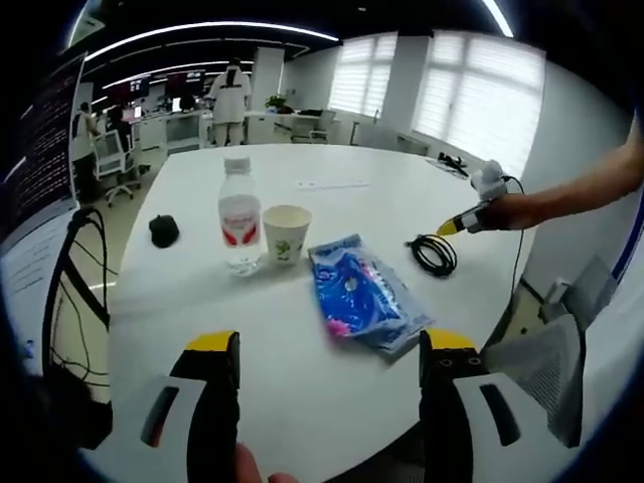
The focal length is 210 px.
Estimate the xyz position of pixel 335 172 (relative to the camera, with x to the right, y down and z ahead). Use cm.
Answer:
(2.7, -25.5, 77.7)

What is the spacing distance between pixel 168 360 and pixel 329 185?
0.611m

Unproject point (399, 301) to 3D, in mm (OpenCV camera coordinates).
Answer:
(110, 94, 307)

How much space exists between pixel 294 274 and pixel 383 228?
10.17 inches

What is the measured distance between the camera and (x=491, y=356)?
23.2 centimetres

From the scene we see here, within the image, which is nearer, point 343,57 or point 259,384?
point 259,384

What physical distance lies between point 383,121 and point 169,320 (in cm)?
379.9

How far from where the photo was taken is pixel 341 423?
164mm

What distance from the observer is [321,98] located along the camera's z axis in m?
4.486

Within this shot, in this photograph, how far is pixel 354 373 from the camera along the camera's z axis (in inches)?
8.51

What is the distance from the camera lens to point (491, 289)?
37.3 centimetres

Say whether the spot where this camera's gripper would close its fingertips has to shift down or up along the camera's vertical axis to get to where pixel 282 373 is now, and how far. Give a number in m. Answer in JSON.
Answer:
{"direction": "down", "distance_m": 0.101}

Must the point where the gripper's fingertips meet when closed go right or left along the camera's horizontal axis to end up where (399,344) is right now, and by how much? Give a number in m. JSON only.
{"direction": "right", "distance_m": 0.090}

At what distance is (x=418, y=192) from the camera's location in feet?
2.529

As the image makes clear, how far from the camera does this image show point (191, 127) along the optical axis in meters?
1.715

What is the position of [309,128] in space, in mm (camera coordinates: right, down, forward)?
(-341, -1996, 3429)

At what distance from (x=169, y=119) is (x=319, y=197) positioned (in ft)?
7.269

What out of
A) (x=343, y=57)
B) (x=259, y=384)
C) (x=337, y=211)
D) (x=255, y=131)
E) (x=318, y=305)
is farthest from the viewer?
(x=343, y=57)

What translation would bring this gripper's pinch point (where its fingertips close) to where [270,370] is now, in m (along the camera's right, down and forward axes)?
(-0.064, 0.098, 0.079)

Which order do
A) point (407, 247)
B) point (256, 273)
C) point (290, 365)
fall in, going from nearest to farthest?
point (290, 365) < point (256, 273) < point (407, 247)

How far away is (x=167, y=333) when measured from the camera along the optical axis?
0.653ft

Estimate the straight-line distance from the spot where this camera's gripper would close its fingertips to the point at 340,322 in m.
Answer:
0.141

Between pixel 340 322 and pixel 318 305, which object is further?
pixel 318 305

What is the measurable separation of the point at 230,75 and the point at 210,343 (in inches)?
116.35

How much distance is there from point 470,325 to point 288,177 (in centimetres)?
63.1

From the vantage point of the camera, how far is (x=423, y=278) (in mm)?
374
